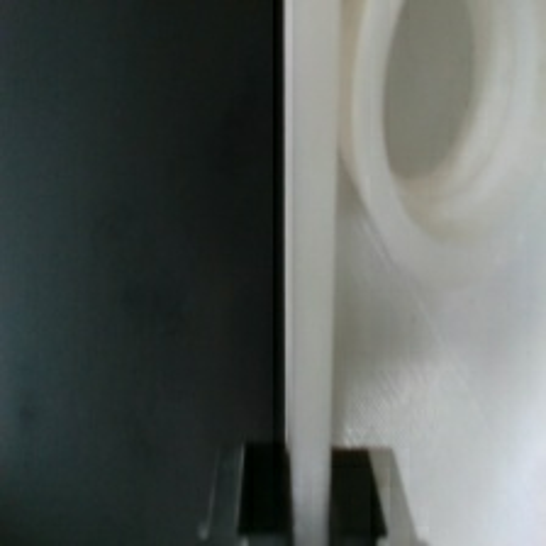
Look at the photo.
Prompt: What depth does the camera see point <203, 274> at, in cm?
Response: Roughly 9.9 cm

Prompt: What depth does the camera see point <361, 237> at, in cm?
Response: Roughly 7.9 cm

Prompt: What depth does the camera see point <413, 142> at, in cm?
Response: Roughly 7.6 cm

